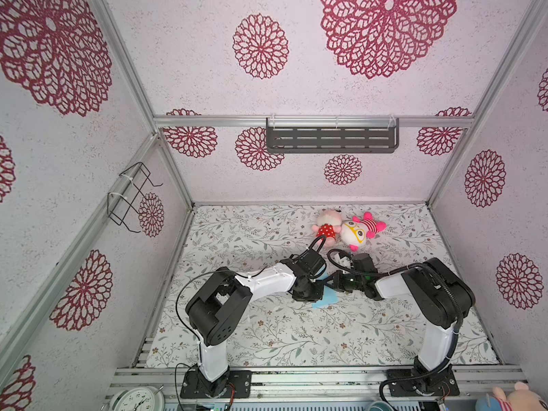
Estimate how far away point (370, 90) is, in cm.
88.2
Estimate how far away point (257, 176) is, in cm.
116.4
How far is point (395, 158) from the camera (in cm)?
110.1
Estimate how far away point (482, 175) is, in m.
0.951
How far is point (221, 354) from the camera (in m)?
0.600
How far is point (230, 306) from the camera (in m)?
0.484
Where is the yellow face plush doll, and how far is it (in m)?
(355, 232), 1.023 m
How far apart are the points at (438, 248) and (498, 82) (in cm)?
62.0
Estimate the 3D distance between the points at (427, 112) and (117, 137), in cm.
105.8
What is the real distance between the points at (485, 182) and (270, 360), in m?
0.977
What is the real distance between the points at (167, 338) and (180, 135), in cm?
75.2
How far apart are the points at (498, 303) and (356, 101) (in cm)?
85.7
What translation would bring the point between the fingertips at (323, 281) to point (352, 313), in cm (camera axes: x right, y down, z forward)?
9.7, 9.7, -7.4
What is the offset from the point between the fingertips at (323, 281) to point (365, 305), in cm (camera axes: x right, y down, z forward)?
14.8, 7.4, -5.4
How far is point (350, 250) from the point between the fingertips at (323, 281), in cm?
17.4
